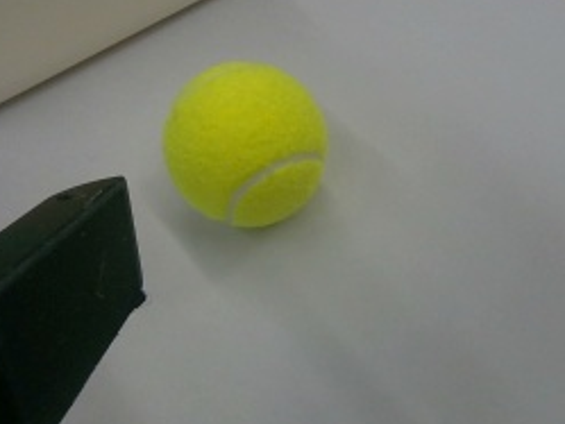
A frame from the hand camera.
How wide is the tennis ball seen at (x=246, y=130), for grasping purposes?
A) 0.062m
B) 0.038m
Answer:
A)
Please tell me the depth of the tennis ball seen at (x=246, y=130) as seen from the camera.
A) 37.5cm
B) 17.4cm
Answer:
B)
